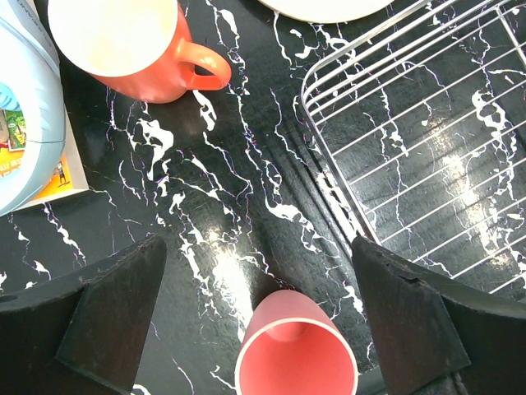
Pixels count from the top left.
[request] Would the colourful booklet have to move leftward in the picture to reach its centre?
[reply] no
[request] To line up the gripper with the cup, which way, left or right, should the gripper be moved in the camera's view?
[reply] left
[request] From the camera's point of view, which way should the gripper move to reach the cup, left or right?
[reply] left
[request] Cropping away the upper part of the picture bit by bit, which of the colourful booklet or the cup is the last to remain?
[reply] the colourful booklet
